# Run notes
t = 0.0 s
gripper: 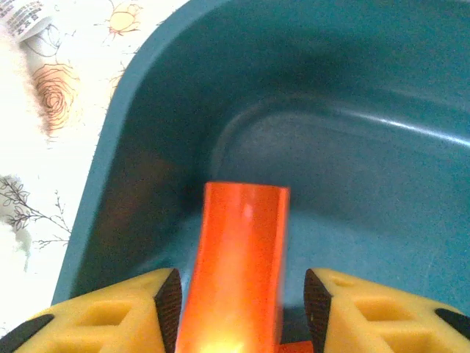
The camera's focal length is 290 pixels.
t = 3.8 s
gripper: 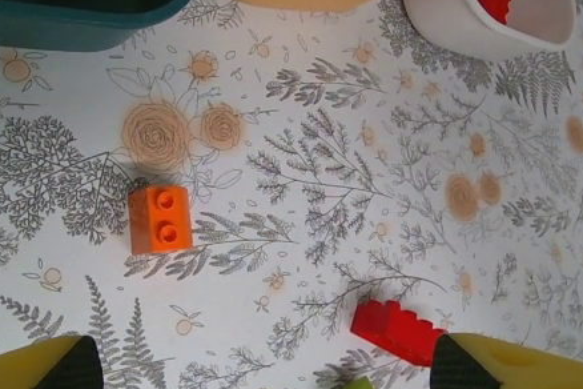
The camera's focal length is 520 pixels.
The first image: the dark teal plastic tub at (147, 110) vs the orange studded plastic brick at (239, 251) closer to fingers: the orange studded plastic brick
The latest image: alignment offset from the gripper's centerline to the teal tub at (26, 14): left 90 mm, up 39 mm
